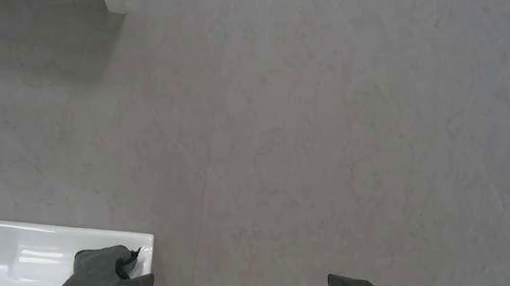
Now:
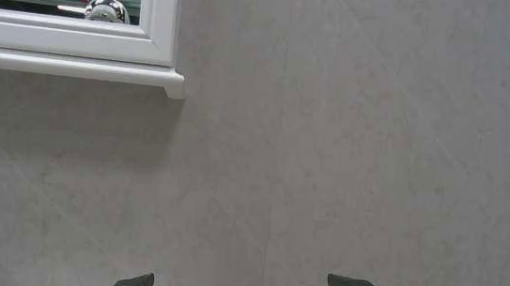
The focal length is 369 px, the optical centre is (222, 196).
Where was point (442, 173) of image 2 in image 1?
[377, 107]
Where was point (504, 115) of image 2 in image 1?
[436, 56]
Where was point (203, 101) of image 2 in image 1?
[145, 18]
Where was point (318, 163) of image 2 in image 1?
[260, 90]
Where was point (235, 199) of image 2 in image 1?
[176, 122]
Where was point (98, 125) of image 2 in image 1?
[32, 34]
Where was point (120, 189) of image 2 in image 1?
[57, 105]
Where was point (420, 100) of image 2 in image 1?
[360, 34]
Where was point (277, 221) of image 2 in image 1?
[218, 147]
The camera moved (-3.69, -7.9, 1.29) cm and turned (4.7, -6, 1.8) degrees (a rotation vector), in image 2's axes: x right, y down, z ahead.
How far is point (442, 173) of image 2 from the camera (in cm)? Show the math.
Same point in image 1: (377, 107)
Lens distortion: small
Corrected for the turn = (377, 107) rotated by (-4.7, 6, -1.8) degrees = (419, 129)
Shift in y = 129 - 173 = -44 px
Pixels from centre = 129 - 196 = -67 px
Depth = (focal length · move down - pixels from centre · move ahead) / shift = (369 · (-7.9) - (-67) · 1.29) / (-44) = (-2915.1 - (-86.43)) / (-44) = -2828.67 / (-44) = 64.3 cm
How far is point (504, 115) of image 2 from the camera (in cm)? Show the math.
Same point in image 1: (436, 56)
Lens distortion: too large to triangulate
Depth ≈ 64.2 cm
